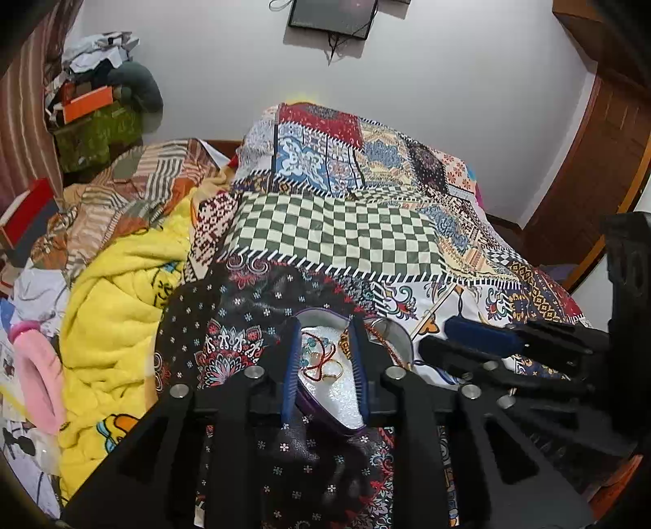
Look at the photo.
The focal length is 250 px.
Please tell me the depth of the spot at <230, 369> as seen from the camera. Measure in inches.
7.0 inches
Please tell me the depth of the spot at <238, 202> as seen from the camera. Measure in inches.
12.9 inches
Please tell me the depth of the spot at <162, 334> as seen from the camera. Measure in inches.
8.6 inches
Please tell me the depth of the spot at <527, 165> as seen from the camera. Measure in inches.
57.2 inches
Please tell me the depth of the spot at <335, 257> as seen from the camera. Measure in inches.
10.9 inches
Please tell me the depth of the spot at <408, 80> as seen from the camera. Measure in inches.
43.2 inches
Depth estimate for the spot at <508, 172>, please. Measure in inches.
60.3 inches
